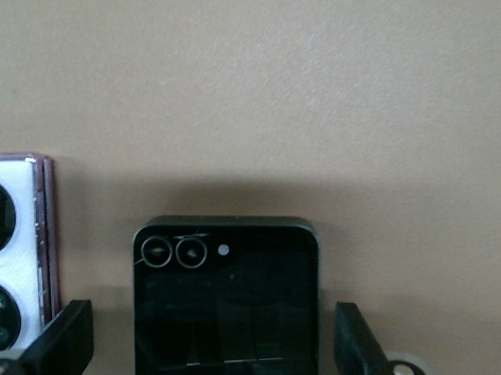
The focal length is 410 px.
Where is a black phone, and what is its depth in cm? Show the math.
Location: (227, 288)
Opposite edges: (135, 310), (318, 310)
Apparent size = 318 - 135 = 183 px
Actual size: about 7.0 cm
Distance from the camera = focal length * actual size / apparent size = 410 * 7.0 / 183 = 15.7 cm
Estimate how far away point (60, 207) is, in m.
0.172
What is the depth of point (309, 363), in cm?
15.5
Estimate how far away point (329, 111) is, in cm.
16.4
